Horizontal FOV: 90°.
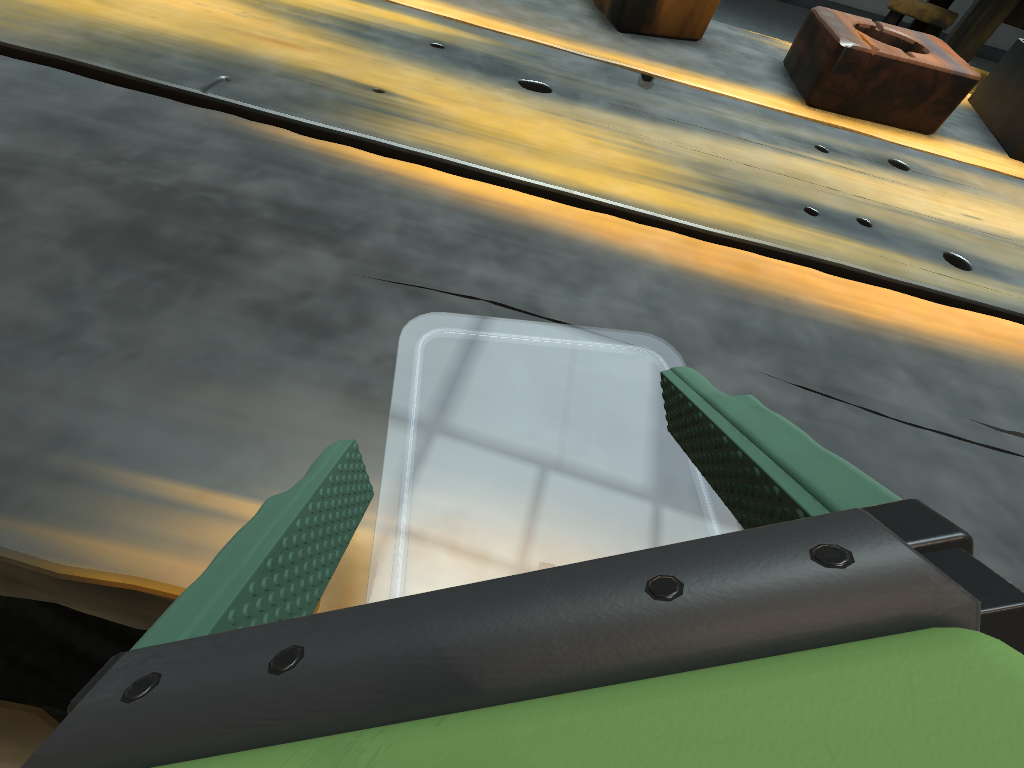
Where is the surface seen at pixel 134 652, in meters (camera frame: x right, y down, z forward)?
(-0.057, 0.040, 0.076)

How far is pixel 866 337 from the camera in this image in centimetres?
38.9

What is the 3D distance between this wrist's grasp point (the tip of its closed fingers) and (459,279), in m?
0.187

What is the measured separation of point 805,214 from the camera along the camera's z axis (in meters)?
0.498

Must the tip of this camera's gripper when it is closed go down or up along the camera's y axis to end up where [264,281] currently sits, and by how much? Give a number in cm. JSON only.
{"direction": "up", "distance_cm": 8.1}

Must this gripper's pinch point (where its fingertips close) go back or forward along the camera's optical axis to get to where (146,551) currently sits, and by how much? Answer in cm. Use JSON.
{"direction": "forward", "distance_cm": 2.1}

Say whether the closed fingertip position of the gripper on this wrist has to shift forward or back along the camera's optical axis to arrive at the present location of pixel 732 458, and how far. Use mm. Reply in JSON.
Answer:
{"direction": "back", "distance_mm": 65}

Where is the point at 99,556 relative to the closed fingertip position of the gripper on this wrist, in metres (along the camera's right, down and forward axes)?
(-0.163, 0.050, 0.017)

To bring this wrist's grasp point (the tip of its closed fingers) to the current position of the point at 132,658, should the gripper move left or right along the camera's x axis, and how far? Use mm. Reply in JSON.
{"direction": "left", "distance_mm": 56}

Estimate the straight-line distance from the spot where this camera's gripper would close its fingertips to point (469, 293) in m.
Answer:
0.174

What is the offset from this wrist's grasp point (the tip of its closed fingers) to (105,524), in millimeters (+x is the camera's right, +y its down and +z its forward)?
(-167, 39, 24)

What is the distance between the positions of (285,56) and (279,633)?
1.956 ft

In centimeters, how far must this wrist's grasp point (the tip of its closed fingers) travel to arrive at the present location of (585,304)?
19.0

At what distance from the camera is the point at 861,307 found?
0.413 m

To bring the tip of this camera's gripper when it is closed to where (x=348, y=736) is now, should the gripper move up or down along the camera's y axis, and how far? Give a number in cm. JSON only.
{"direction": "down", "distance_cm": 1.9}

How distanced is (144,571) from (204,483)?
0.040 metres

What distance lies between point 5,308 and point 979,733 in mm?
381

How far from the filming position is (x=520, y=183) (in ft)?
1.459

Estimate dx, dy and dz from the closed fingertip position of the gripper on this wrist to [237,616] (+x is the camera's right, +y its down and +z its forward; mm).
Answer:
(-56, 29, -82)

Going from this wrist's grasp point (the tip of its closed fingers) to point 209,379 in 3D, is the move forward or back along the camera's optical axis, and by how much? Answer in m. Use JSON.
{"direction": "forward", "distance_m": 0.076}
